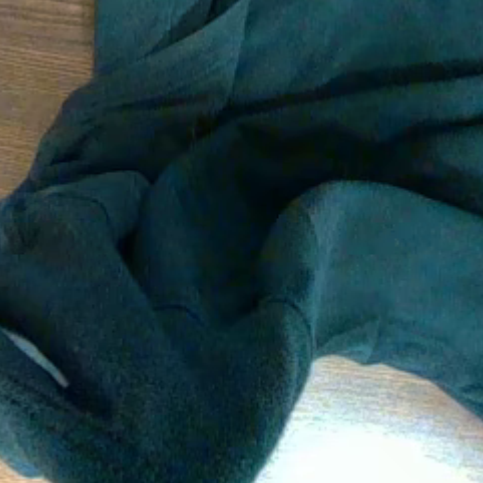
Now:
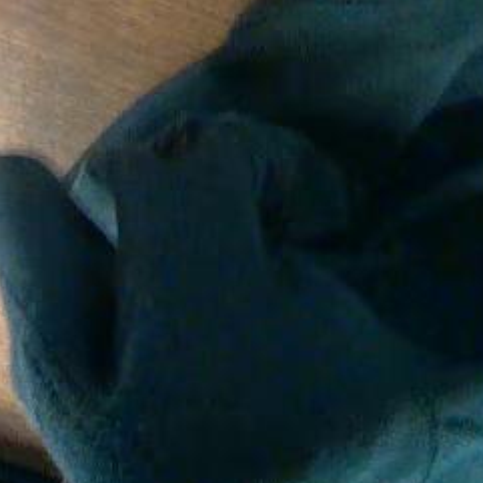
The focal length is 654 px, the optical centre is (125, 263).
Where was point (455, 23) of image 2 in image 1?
[193, 117]
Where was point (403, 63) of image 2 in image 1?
[167, 151]
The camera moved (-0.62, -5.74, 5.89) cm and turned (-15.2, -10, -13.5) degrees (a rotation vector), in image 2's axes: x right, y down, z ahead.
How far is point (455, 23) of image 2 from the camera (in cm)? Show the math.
Same point in image 1: (193, 117)
Lens distortion: small
Corrected for the turn = (193, 117) rotated by (15.2, 10, 13.5) degrees = (384, -52)
Parallax in y = -52 - 23 = -75 px
Pixels from centre = -52 - 263 = -315 px
Depth = (focal length × move down - pixels from centre × move ahead) / parallax = (654 × (-5.74) - (-315) × 5.89) / (-75) = (-3753.96 - (-1855.35)) / (-75) = -1898.61 / (-75) = 25.3 cm
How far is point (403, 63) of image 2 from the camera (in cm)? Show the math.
Same point in image 1: (167, 151)
Lens distortion: small
Corrected for the turn = (167, 151) rotated by (15.2, 10, 13.5) degrees = (343, -17)
Parallax in y = -17 - 63 = -80 px
Pixels from centre = -17 - 263 = -280 px
Depth = (focal length × move down - pixels from centre × move ahead) / parallax = (654 × (-5.74) - (-280) × 5.89) / (-80) = (-3753.96 - (-1649.2)) / (-80) = -2104.76 / (-80) = 26.3 cm
